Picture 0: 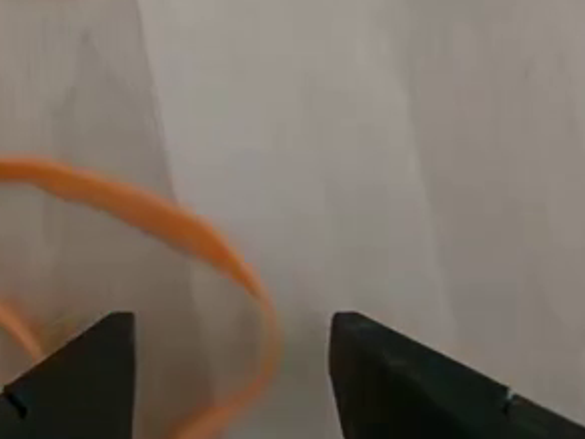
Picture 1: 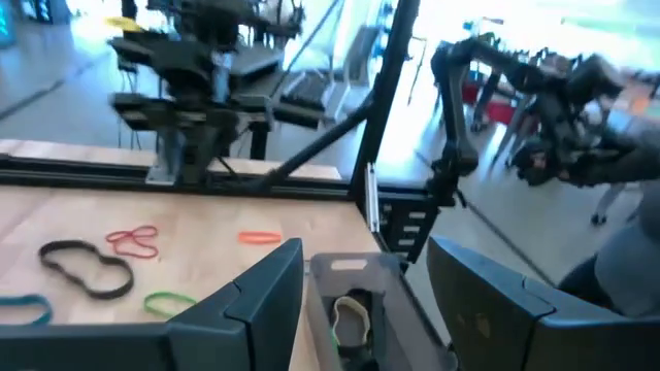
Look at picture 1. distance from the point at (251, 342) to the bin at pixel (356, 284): 18.7 inches.
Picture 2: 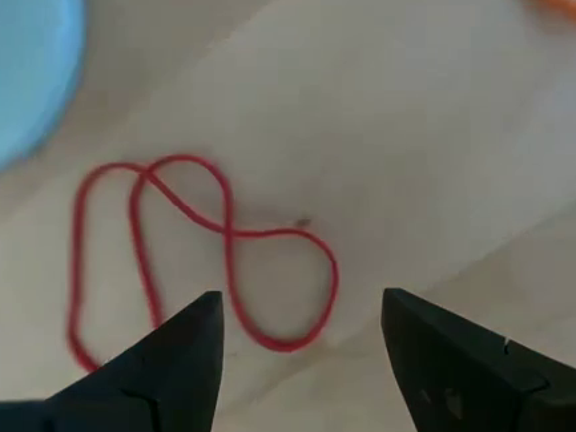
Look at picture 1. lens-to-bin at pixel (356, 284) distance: 20.3 inches.
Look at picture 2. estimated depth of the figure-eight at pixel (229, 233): 5.2 inches.
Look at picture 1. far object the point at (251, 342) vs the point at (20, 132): The point at (20, 132).
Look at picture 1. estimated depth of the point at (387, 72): 25.4 inches.
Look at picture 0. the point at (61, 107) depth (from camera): 4.1 inches.
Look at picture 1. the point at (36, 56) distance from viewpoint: 149.9 inches.
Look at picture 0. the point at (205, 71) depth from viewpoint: 4.4 inches.
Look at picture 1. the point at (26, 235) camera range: 19.4 inches.
